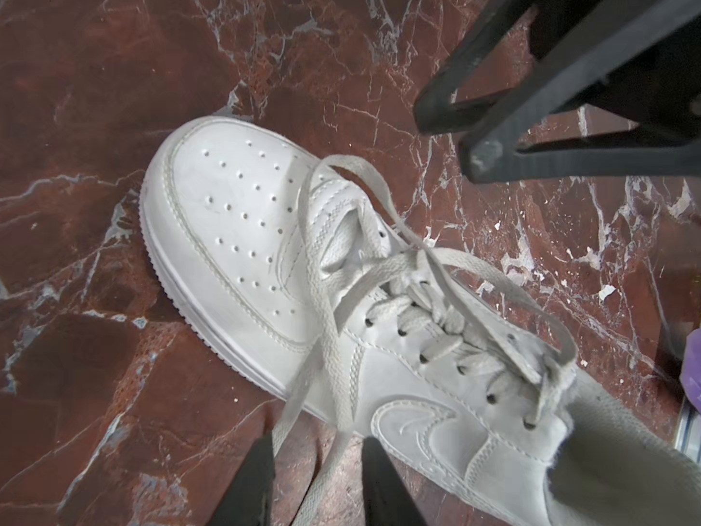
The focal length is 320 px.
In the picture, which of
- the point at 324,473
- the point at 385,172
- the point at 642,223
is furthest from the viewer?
the point at 642,223

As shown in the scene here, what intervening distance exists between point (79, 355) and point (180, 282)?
0.200 feet

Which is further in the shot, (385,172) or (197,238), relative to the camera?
(385,172)

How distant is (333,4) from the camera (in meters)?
0.23

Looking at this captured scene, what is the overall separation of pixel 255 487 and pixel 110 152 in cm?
16.7

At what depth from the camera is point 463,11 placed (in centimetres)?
29.5

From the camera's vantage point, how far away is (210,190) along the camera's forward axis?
0.415ft

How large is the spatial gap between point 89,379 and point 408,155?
232mm

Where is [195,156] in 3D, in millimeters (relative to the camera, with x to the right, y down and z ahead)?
(-63, -40, 127)

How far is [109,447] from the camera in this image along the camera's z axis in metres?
0.14

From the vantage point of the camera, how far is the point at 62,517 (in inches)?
5.06

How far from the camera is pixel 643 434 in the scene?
166 millimetres

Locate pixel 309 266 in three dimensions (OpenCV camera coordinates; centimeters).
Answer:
(-1.7, 0.2, 12.9)

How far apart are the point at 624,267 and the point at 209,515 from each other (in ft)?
1.36

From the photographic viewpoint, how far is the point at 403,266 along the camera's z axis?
0.13m

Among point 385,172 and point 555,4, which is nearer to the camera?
point 555,4

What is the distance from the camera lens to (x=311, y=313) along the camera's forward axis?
134 millimetres

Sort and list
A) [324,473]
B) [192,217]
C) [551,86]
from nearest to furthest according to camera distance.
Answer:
[551,86] → [192,217] → [324,473]

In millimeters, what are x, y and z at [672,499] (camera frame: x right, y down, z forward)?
(140, 97, 155)

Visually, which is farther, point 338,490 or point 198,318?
point 338,490

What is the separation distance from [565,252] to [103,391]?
14.22 inches

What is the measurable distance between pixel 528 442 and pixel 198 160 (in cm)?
16.0

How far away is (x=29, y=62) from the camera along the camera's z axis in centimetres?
14.4
